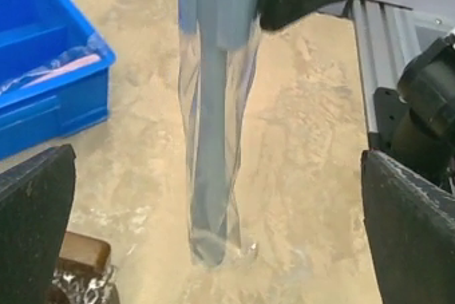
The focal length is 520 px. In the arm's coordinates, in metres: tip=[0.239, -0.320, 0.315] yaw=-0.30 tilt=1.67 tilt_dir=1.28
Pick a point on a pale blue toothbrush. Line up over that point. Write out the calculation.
Pale blue toothbrush: at (216, 19)
Spot straight below the gripper: (215, 162)
Gap right in the picture ≈ -0.007 m
Gap up in the picture ≈ -0.007 m, ignoring height (the point only appears above the landing spot because of the viewpoint)
Picture right, in the arm's axes = (cos(yaw), sin(yaw)) = (cos(-0.30), sin(-0.30)) = (0.955, -0.296)
Picture up, in the arm's axes = (-sin(yaw), cos(yaw)) = (0.296, 0.955)
Move = gap right × picture right + gap up × picture up = -0.007 × (0.955, -0.296) + (-0.007) × (0.296, 0.955) = (-0.009, -0.005) m
Target = tip + move = (0.239, -0.320) + (-0.009, -0.005) = (0.230, -0.325) m
Length of the move = √((-0.009)² + (-0.005)²) = 0.010 m
Already lined up (within 0.02 m)? 0.010 < 0.02, so yes
